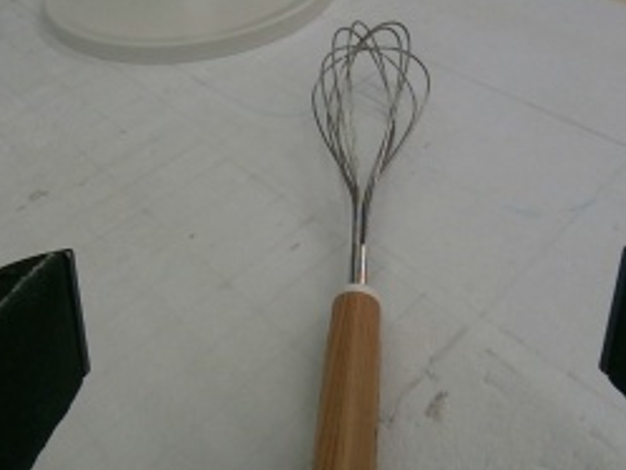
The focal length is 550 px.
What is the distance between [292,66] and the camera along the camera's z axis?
0.315 metres

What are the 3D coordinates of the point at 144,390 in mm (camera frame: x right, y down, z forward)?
(-57, 53, 180)

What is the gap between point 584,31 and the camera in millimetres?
324

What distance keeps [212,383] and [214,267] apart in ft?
0.167

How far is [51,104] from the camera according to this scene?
302 mm

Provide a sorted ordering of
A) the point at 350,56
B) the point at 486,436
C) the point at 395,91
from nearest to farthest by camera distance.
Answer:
1. the point at 486,436
2. the point at 395,91
3. the point at 350,56

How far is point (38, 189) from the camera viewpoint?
25.3 centimetres

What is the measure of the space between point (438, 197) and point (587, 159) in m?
0.071

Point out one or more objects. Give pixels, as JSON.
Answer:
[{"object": "wire whisk", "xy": [353, 322]}]

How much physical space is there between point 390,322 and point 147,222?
4.47 inches

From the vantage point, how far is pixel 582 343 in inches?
7.34

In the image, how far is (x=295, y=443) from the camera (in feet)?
0.547

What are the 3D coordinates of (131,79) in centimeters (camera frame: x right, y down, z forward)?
(-10.6, -9.1, 31.5)

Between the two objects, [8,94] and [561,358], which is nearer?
[561,358]

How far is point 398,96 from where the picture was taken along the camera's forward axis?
0.285 m

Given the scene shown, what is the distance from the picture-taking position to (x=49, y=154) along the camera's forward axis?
27.0 centimetres

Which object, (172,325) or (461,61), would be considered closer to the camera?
(172,325)

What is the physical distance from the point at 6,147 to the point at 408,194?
8.12 inches
